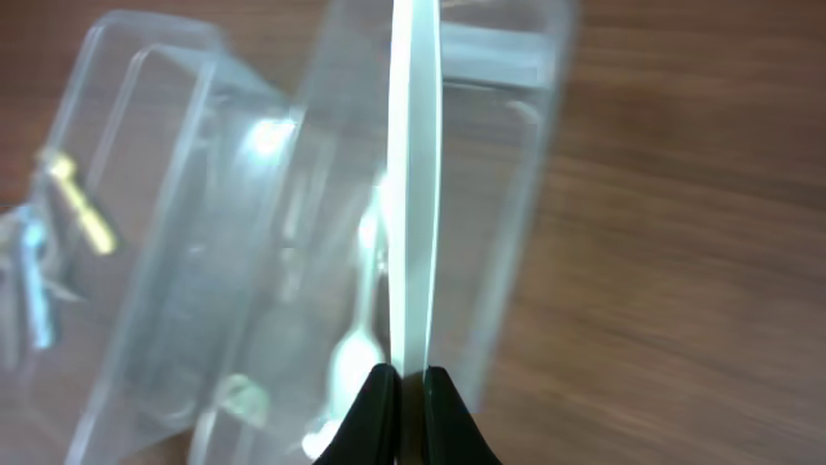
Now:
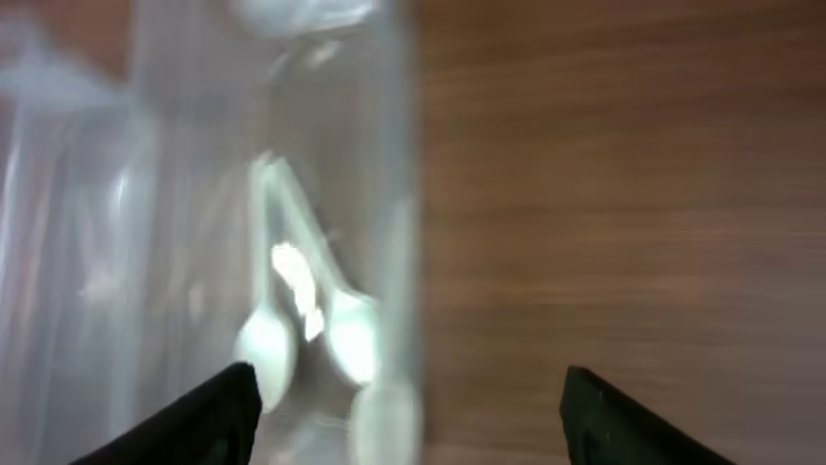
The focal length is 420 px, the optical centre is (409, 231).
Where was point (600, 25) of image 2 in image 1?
[773, 165]
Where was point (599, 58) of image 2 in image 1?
[757, 202]
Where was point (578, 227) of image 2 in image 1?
[670, 367]
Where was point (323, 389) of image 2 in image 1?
hidden
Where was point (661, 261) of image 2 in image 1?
[747, 435]
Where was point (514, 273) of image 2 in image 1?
[588, 385]
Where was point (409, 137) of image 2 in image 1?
[527, 214]
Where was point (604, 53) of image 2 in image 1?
[765, 198]
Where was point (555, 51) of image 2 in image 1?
[710, 177]
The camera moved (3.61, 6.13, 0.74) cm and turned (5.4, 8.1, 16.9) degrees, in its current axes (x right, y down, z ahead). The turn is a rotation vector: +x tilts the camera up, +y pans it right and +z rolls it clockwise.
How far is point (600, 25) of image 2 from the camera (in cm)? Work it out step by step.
Same point in image 1: (773, 165)
Lens distortion: small
Without the rotation = (773, 165) rotated by (-5.4, -8.1, -16.9) degrees = (651, 126)
Shift in y = 126 - 25 = 101 px
Pixels from centre = 126 - 231 = -105 px
Depth = (focal length × move down - pixels from centre × move ahead) / shift = (420 × 6.13 - (-105) × 0.74) / 101 = (2574.6 - (-77.7)) / 101 = 2652.3 / 101 = 26.3 cm
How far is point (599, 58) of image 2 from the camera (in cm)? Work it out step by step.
Same point in image 1: (757, 202)
Lens distortion: small
Without the rotation = (757, 202) rotated by (-5.4, -8.1, -16.9) degrees = (649, 161)
Shift in y = 161 - 58 = 103 px
Pixels from centre = 161 - 231 = -70 px
Depth = (focal length × move down - pixels from centre × move ahead) / shift = (420 × 6.13 - (-70) × 0.74) / 103 = (2574.6 - (-51.8)) / 103 = 2626.4 / 103 = 25.5 cm
